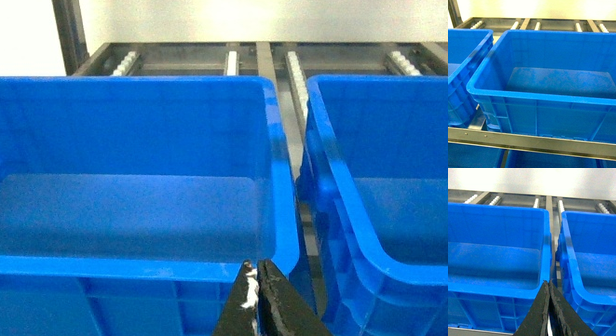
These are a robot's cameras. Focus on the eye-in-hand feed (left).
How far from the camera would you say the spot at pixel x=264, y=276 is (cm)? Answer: 8.8 cm
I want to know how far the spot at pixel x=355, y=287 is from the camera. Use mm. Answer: 273 mm
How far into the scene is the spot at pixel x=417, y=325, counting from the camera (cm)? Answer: 25.4 cm
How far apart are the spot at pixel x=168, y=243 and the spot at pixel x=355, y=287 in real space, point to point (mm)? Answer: 261 mm
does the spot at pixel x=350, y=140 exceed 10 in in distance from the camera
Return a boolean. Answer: true
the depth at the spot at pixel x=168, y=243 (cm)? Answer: 47.2 cm
